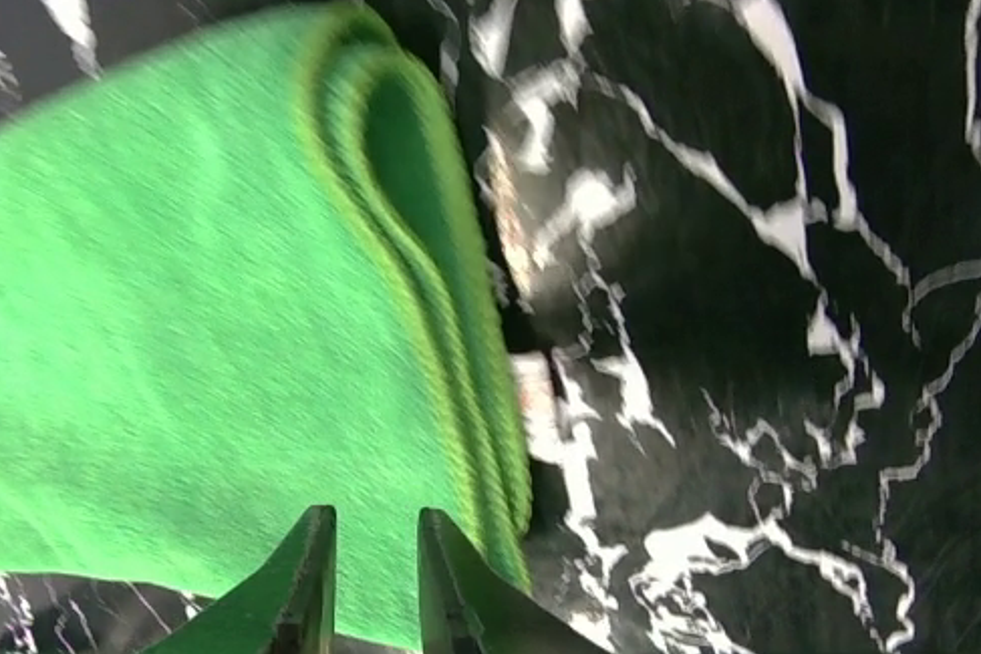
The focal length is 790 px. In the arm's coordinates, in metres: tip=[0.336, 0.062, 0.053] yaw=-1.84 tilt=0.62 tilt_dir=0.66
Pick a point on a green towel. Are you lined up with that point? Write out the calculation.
Green towel: pixel (182, 310)
Spot straight below the gripper: (446, 449)
Gap right in the picture ≈ -0.073 m
Gap up in the picture ≈ 0.018 m
Picture right, in the arm's axes = (cos(yaw), sin(yaw)) = (cos(-1.84), sin(-1.84)) = (-0.266, -0.964)
Picture up, in the arm's axes = (-sin(yaw), cos(yaw)) = (0.964, -0.266)
Move = gap right · picture right + gap up · picture up = -0.073 · (-0.266, -0.964) + 0.018 · (0.964, -0.266) = (0.037, 0.066) m
New position = tip + move = (0.336, 0.062) + (0.037, 0.066) = (0.373, 0.128) m
Length of the move = √(0.037² + 0.066²) = 0.076 m
Lined up (within 0.02 m)? 0.076 ≥ 0.02, so no
